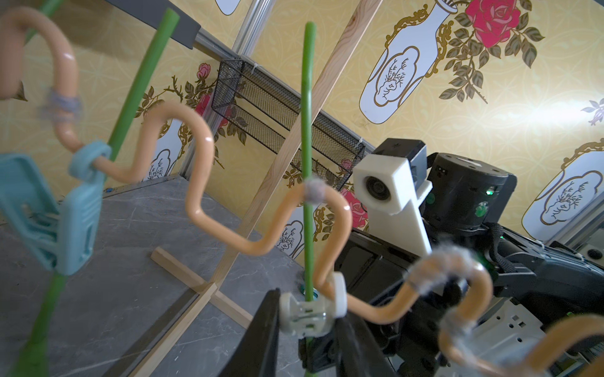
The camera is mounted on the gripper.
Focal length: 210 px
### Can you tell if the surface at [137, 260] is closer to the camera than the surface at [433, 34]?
Yes.

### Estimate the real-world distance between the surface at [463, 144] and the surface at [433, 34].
Roughly 291 millimeters.

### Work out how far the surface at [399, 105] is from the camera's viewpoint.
Roughly 604 millimeters.

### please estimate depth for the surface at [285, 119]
Roughly 642 millimeters.

